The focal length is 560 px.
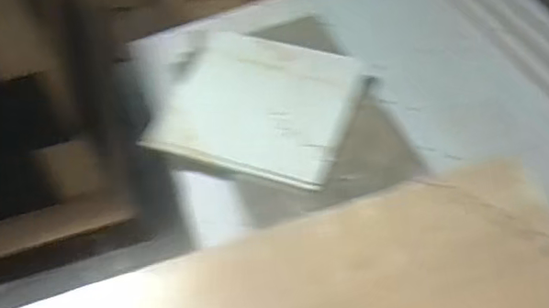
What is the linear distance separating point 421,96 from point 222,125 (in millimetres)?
565

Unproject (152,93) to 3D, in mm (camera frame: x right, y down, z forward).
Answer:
(-324, -160, 1502)

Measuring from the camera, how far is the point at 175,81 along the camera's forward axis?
1.516 m

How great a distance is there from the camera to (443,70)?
155.4 cm

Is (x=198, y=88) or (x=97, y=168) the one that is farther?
(x=97, y=168)

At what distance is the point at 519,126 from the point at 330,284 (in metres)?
1.009

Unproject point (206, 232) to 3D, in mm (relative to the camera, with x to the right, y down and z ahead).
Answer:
(-173, 199, 1426)

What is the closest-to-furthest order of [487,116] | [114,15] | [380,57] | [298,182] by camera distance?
1. [298,182]
2. [487,116]
3. [380,57]
4. [114,15]

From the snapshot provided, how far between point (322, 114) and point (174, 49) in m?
0.505

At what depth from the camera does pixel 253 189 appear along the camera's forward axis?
1.313 meters

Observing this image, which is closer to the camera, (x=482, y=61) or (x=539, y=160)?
(x=539, y=160)

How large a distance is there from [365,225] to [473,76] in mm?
1034

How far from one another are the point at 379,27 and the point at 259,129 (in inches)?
20.98

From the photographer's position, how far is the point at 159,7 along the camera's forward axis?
239.5cm

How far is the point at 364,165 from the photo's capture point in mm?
1285

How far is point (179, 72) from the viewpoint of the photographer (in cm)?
153.6

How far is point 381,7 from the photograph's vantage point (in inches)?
64.88

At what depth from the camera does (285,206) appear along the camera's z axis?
1274 mm

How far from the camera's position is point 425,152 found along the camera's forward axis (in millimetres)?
1453

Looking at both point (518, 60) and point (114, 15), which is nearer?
point (518, 60)

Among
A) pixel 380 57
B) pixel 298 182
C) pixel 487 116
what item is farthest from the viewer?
pixel 380 57

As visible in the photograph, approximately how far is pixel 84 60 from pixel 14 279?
69.0cm

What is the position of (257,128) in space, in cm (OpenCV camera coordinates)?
(-4.1, -6.1, 136.9)
